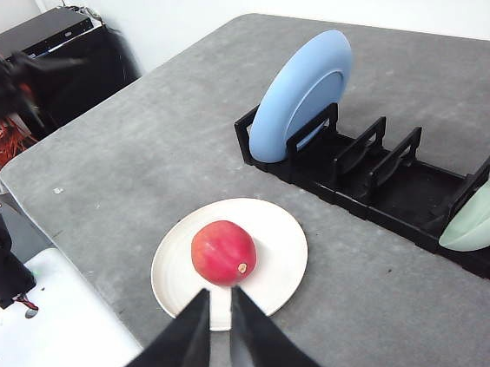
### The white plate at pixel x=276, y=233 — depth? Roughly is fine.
0.51m.

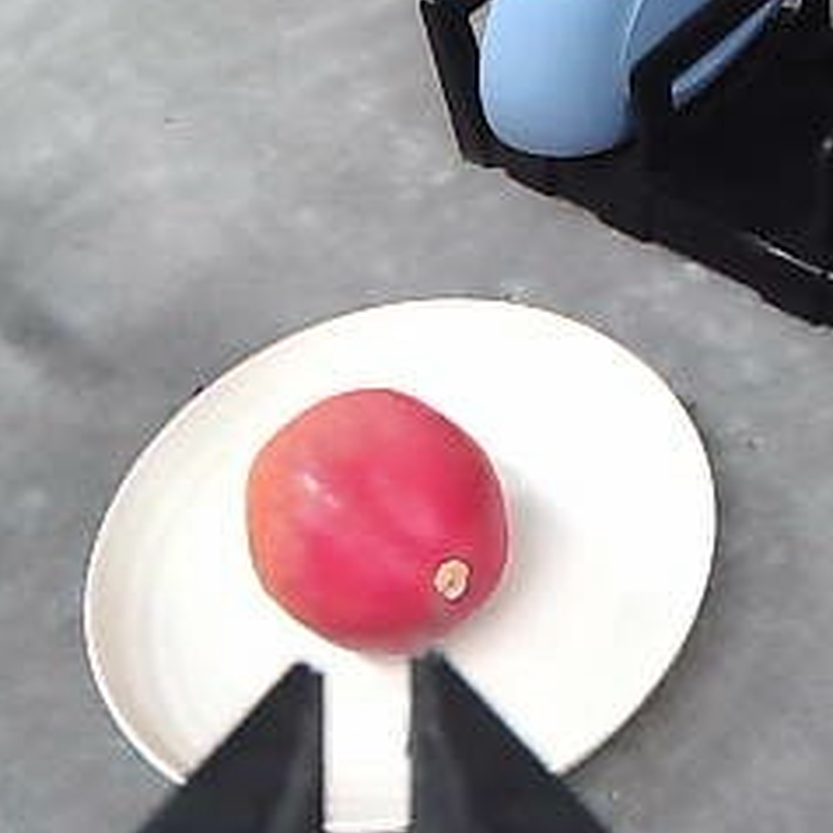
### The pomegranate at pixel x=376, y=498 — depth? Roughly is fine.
0.45m.

